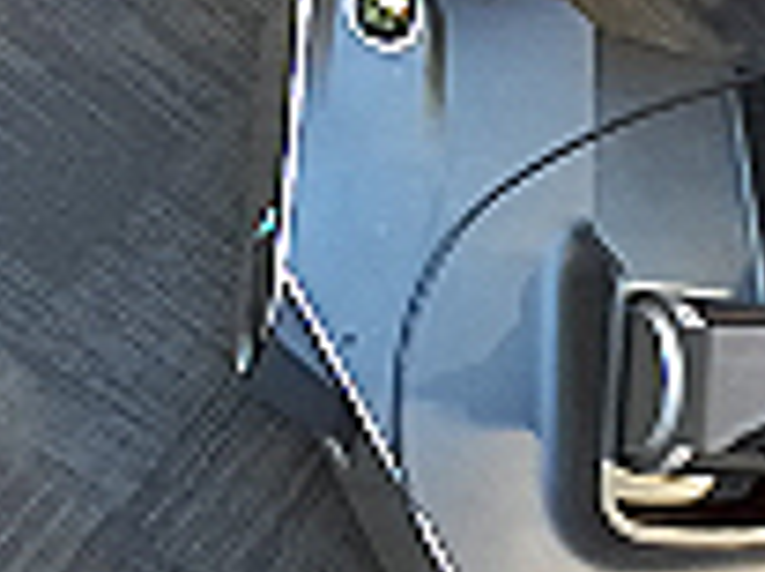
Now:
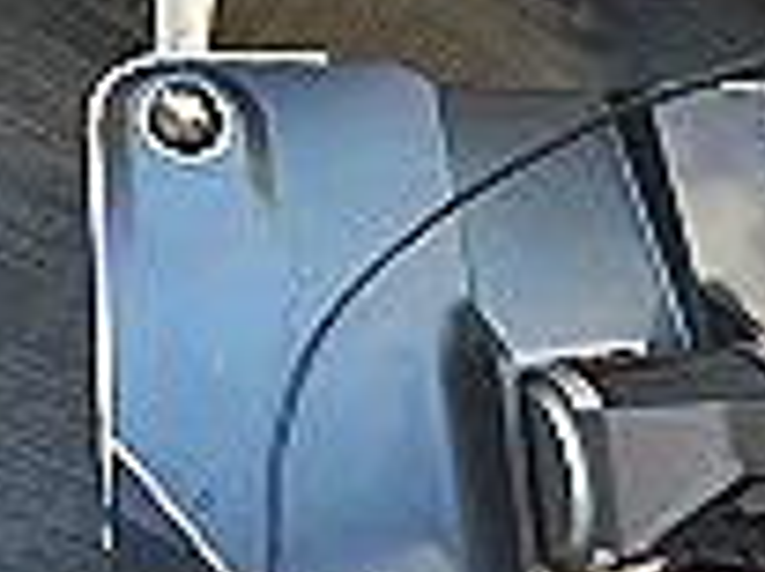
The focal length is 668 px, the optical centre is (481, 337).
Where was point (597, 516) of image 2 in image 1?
[683, 417]
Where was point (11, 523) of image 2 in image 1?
[126, 346]
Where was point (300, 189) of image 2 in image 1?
[467, 93]
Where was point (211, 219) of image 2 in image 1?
[390, 102]
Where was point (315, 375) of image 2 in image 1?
[455, 256]
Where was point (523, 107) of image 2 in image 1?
[660, 63]
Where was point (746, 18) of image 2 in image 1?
out of view
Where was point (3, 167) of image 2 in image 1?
[171, 27]
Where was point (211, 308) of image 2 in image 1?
[379, 179]
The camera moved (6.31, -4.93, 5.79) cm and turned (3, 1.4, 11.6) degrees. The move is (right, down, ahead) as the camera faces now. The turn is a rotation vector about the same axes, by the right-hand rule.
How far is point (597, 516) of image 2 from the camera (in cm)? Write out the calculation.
Match in image 1: (683, 417)
Lens distortion: small
With the camera's turn undone = (683, 417) rotated by (-3, -1.4, -11.6) degrees = (682, 411)
Disparity in y = 411 - 516 = -105 px
Pixels from centre = 411 - 337 = 74 px
Depth = (focal length * move down - pixels from centre * move ahead) / disparity = (668 * (-4.93) - 74 * 5.79) / (-105) = (-3293.24 - 428.46) / (-105) = -3721.7 / (-105) = 35.4 cm
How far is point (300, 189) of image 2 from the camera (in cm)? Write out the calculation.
Match in image 1: (467, 93)
Lens distortion: small
With the camera's turn undone = (467, 93) rotated by (-3, -1.4, -11.6) degrees = (407, 141)
Disparity in x = 407 - 300 = 107 px
Pixels from centre = 407 - 481 = -74 px
Depth = (focal length * move right - pixels from centre * move ahead) / disparity = (668 * 6.31 - (-74) * 5.79) / 107 = (4215.08 - (-428.46)) / 107 = 4643.54 / 107 = 43.4 cm
